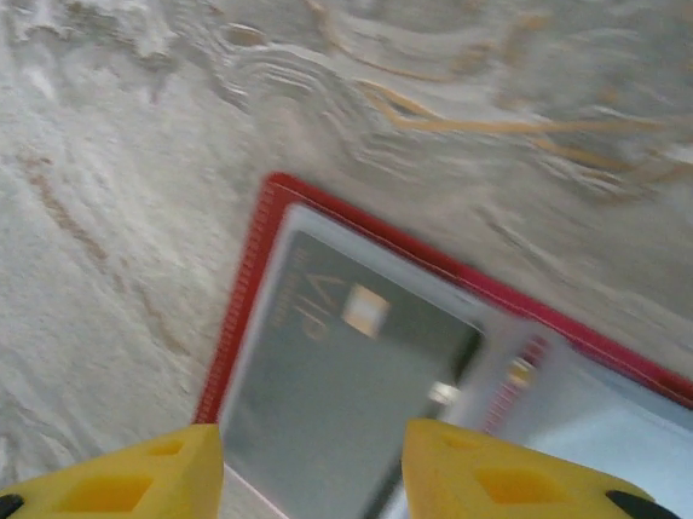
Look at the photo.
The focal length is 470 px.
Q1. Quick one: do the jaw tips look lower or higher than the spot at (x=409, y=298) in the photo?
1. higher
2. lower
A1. 2

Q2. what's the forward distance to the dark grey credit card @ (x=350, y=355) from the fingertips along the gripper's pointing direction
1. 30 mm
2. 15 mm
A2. 1

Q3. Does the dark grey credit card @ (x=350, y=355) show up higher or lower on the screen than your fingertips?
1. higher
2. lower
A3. 1

